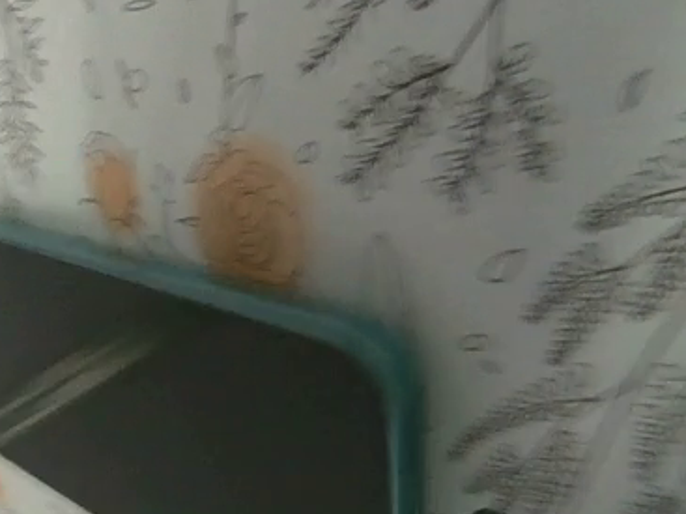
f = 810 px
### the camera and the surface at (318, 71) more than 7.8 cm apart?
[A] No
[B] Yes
B

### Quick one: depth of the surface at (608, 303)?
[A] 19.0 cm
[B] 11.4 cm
B

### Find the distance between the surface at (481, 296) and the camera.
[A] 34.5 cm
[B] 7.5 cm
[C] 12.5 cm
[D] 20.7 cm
C

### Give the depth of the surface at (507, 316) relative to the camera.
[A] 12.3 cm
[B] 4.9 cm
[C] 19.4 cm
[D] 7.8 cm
A

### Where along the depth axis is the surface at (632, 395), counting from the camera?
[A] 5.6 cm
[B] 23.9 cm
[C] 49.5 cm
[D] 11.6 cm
D

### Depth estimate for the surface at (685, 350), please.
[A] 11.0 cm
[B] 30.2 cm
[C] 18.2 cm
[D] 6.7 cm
A

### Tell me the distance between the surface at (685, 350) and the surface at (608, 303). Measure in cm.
1.0 cm.

